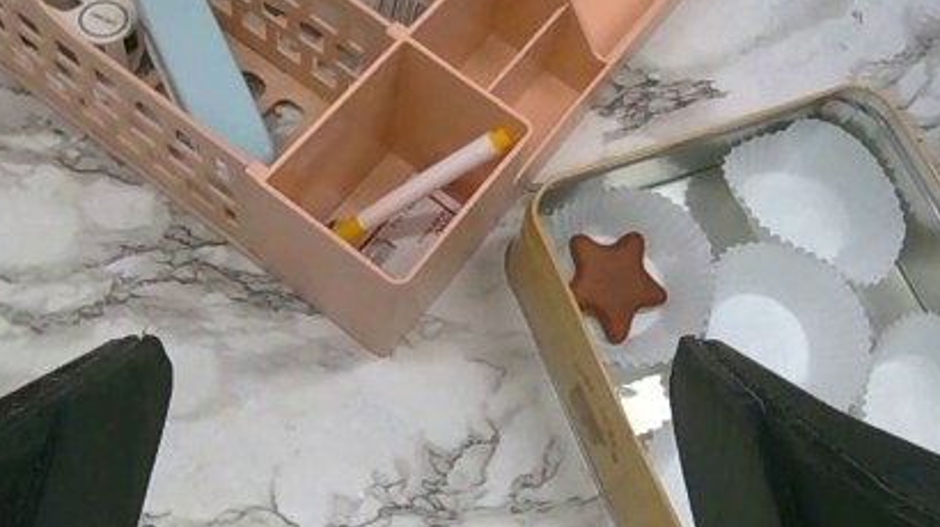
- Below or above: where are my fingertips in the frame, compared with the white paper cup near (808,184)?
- In the frame, the fingertips are below the white paper cup near (808,184).
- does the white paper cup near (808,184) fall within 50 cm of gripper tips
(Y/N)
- Y
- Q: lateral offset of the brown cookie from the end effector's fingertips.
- Probably 7.6 cm to the right.
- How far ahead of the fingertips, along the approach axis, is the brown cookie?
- About 15.8 cm, forward only.
